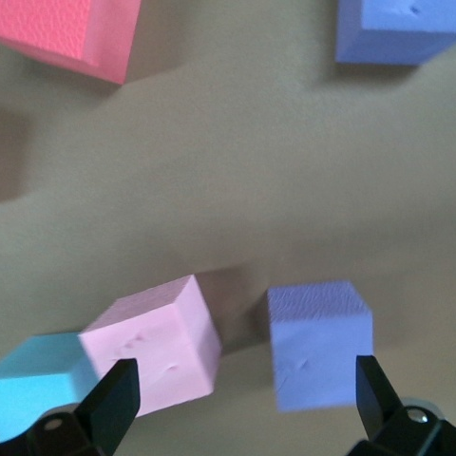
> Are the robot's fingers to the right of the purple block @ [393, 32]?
No.
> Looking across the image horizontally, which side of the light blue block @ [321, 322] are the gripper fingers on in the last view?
Left.
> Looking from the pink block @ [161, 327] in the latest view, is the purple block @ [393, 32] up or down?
Up.
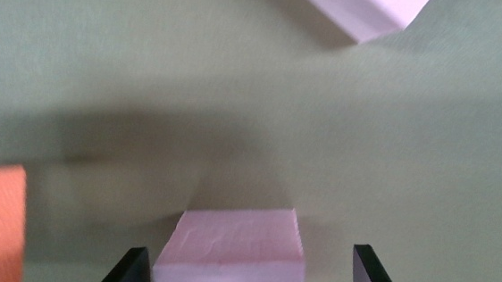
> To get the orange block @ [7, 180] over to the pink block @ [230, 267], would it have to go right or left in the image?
Right.
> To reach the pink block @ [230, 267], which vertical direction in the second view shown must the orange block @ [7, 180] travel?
Down.
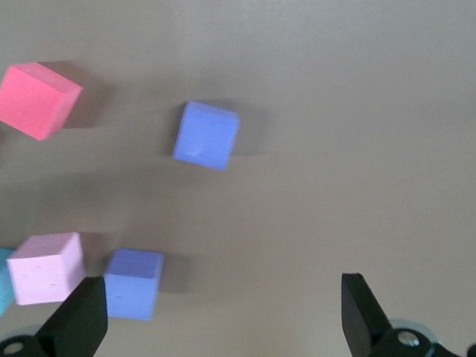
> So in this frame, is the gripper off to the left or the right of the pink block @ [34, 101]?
Right.
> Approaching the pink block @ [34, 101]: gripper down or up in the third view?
Up.
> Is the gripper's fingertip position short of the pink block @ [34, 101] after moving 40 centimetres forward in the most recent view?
No.
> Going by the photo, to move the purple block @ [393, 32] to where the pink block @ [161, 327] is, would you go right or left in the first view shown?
Left.
